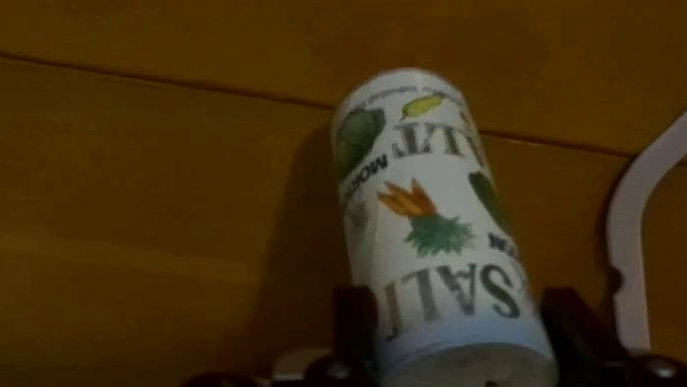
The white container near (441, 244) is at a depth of 0.165 m.
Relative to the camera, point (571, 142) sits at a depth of 0.251 m.
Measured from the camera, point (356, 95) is 0.208 m away.
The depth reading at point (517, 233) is 0.272 m.
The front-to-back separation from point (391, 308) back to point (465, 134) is 0.037 m.
